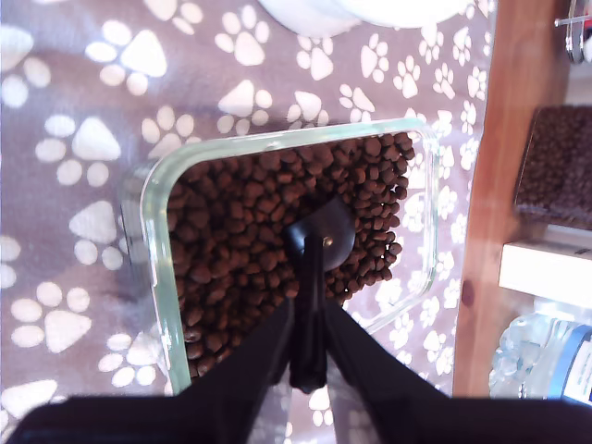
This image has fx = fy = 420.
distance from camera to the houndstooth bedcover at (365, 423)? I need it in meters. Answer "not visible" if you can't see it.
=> not visible
Locate any cat food with one point. Answer "not visible" if you can't see it.
=> (232, 240)
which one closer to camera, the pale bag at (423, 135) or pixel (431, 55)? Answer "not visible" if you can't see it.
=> not visible
How far does pixel (30, 132) lie from the point of view of this shot? I need it in meters.
=> roughly 0.167 m
